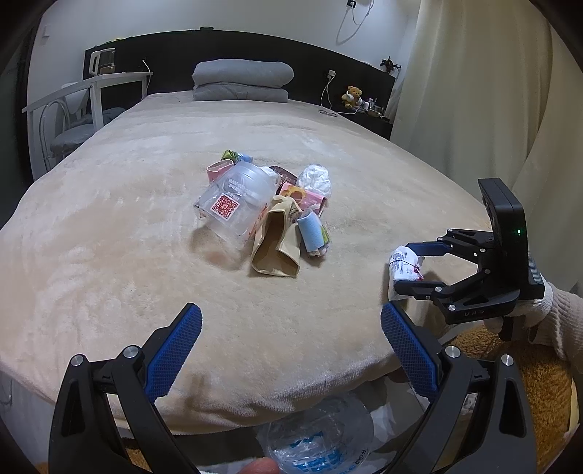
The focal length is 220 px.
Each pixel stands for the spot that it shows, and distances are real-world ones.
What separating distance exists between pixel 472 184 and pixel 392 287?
146.3 centimetres

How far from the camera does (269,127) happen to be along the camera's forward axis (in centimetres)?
61.7

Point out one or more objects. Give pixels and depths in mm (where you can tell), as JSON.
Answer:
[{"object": "clear plastic jar", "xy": [237, 206]}, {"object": "brown paper bag", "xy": [275, 240], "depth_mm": 211}]

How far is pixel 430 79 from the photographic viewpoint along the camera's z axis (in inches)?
49.56

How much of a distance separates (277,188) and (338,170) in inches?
8.37

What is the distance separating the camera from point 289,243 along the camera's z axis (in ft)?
0.80

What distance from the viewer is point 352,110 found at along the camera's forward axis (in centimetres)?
181.7

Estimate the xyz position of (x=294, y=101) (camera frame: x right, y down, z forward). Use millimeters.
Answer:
(19, -1146, 1567)

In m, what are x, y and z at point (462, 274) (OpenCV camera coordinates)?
(0.294, 0.053, 0.306)

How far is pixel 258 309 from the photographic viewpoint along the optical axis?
19.7cm

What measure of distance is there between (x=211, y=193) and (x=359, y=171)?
0.39m

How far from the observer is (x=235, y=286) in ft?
0.68

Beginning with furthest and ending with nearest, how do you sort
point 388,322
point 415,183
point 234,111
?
point 234,111 → point 415,183 → point 388,322

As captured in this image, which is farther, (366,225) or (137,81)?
(137,81)

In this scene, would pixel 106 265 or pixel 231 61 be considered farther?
pixel 231 61

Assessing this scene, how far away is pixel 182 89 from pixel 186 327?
1968 mm

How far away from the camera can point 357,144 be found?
715 millimetres

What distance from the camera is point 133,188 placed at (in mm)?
269
